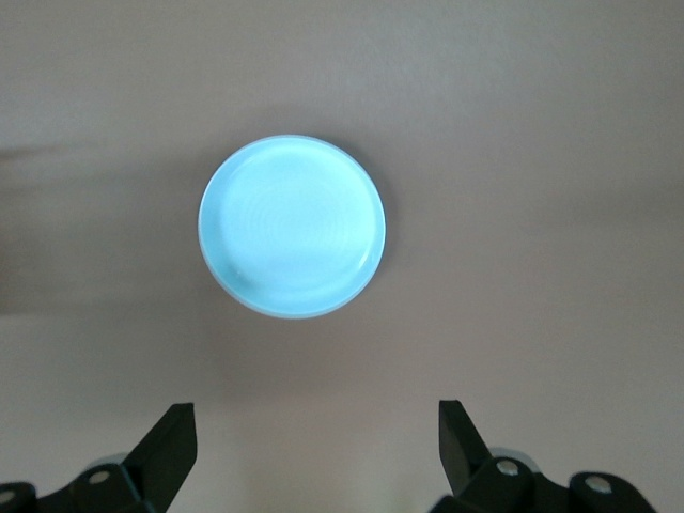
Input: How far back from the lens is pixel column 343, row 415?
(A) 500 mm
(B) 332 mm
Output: A
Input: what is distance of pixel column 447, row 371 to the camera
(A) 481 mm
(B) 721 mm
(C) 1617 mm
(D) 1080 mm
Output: A
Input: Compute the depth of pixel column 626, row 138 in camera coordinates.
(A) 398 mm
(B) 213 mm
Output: A
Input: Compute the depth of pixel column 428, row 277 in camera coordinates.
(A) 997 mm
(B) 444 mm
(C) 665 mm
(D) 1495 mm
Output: B
